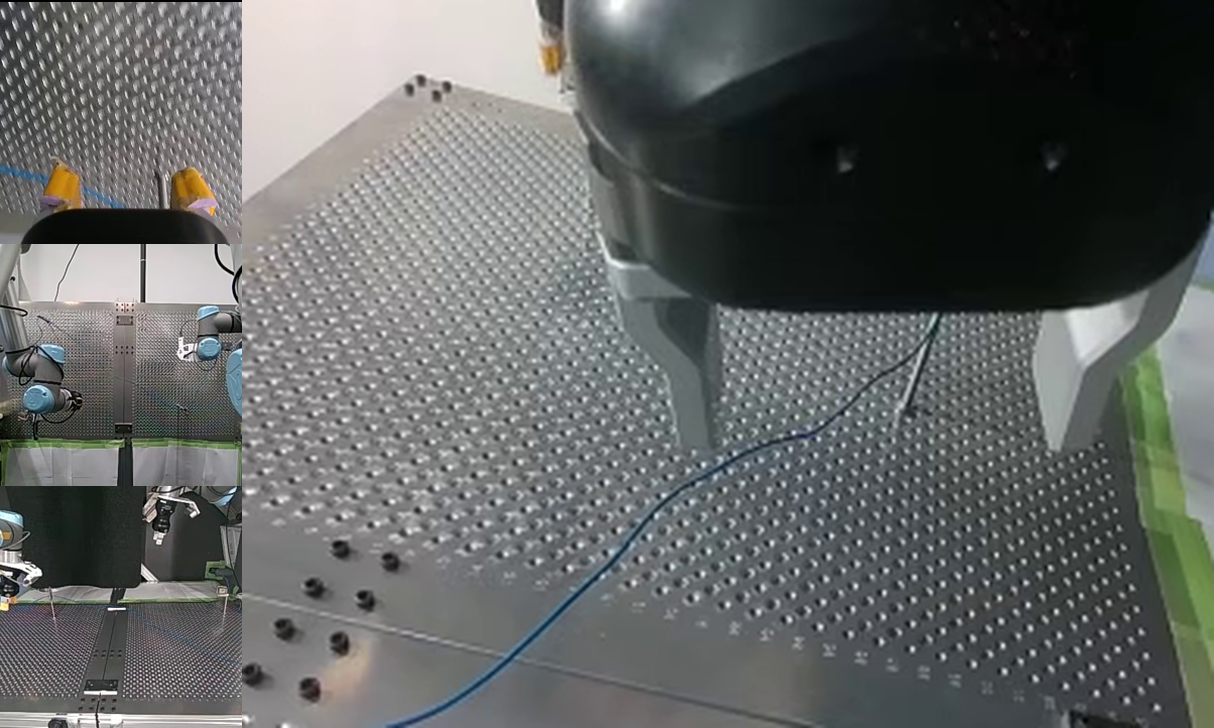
> Can you tell me which is farther away, the perforated metal table at [368, 380] or the spot at pixel [496, 607]? Tell me briefly.
The perforated metal table at [368, 380], it's more distant.
> depth of the spot at pixel [384, 523]
Answer in cm. A rough figure will do. Tell me briefly.
I'd say 60 centimetres.
> The spot at pixel [446, 55] to the perforated metal table at [368, 380], how far, in cm? A rough figure will do. Tell me briefly.
Roughly 107 centimetres in a straight line.
